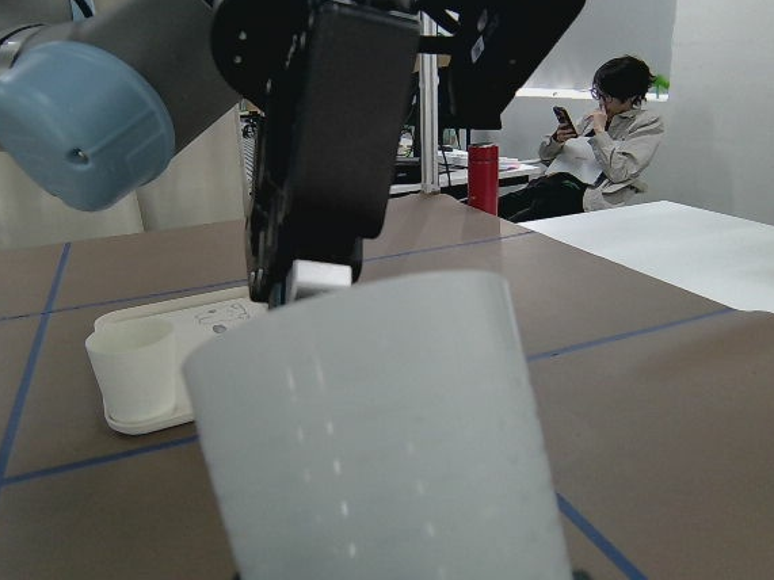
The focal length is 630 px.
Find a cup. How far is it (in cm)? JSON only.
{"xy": [368, 430], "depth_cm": 11.0}
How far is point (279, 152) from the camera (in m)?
0.232
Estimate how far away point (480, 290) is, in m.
0.123
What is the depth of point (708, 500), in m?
0.443
